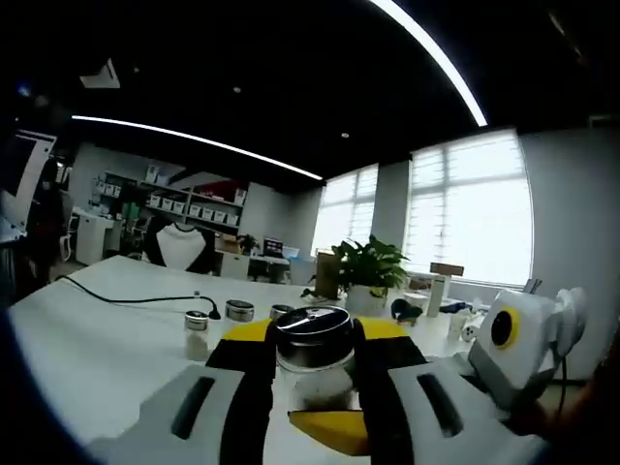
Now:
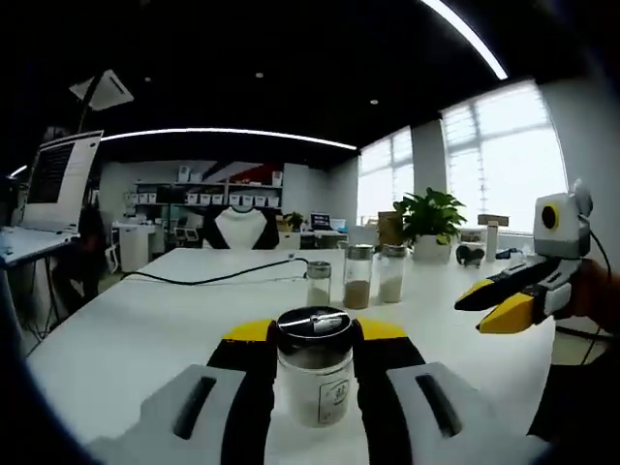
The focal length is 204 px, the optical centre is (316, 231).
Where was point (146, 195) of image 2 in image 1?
[113, 187]
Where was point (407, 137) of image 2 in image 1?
[373, 174]
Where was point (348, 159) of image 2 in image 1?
[312, 188]
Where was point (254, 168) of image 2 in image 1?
[220, 181]
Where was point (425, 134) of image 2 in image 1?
[392, 173]
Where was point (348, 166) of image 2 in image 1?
[311, 195]
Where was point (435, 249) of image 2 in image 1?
[368, 300]
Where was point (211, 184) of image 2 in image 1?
[175, 190]
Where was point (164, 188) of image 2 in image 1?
[129, 185]
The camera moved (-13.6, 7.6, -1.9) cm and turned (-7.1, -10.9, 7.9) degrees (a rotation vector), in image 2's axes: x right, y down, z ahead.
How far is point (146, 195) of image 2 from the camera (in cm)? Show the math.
In image 1: (113, 187)
Lens distortion: too large to triangulate
Estimated depth ≈ 390.7 cm
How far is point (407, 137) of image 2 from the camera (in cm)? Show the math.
In image 1: (373, 174)
Lens distortion: too large to triangulate
Estimated depth ≈ 305.1 cm
